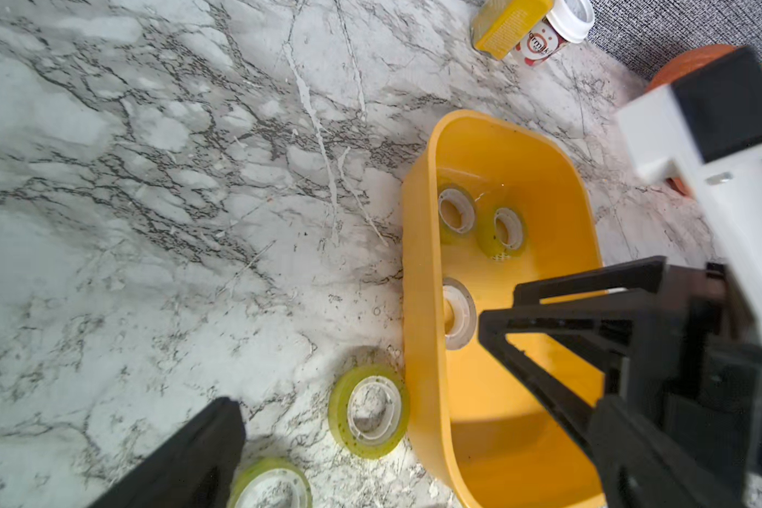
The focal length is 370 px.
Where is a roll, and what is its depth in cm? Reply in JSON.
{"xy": [367, 441], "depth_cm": 21.1}
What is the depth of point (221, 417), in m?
0.089
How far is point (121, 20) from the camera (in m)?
0.226
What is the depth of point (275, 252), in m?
0.231
